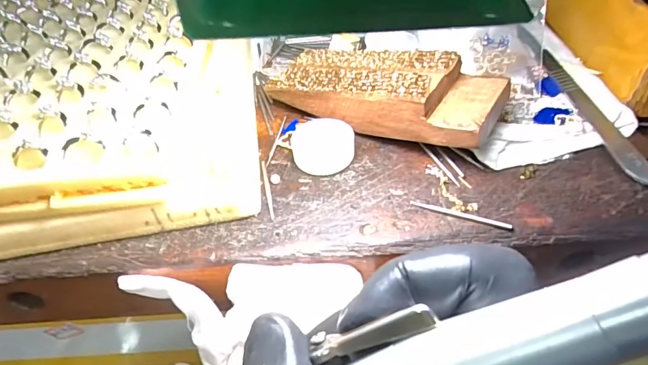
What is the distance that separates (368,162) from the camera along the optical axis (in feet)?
0.714

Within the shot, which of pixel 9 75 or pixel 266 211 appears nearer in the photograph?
pixel 266 211

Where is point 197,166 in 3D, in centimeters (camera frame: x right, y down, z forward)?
(-6.2, -0.8, 20.3)

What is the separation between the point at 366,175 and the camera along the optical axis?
0.212m

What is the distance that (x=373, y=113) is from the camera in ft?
0.702

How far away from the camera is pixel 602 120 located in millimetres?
210

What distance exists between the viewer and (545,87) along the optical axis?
236mm

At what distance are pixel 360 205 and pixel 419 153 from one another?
0.048 m

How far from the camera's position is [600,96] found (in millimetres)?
221

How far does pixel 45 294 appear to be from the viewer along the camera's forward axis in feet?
0.658

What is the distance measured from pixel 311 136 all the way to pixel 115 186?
0.096 m

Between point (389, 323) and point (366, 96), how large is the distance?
0.439 ft

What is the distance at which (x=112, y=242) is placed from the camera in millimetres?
196

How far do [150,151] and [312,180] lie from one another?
79 millimetres

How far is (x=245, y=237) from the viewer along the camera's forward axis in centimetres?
19.1

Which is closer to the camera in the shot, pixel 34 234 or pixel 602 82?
pixel 34 234

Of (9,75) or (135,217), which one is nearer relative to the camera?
(135,217)

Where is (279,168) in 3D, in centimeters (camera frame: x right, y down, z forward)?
(-2.4, -0.8, 22.3)

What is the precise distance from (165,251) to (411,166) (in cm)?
12.6

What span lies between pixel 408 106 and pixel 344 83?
40mm

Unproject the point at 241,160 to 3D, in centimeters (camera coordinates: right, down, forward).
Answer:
(-4.4, -1.2, 22.0)
